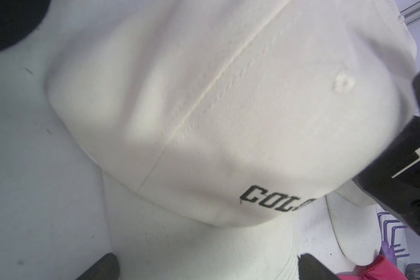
The left/right displacement of the cream cap at (207, 113) relative to the tool tip is 0.1 centimetres left.
The along-axis distance from the fingertips to the cream cap at (207, 113) works out to 1.0 centimetres.
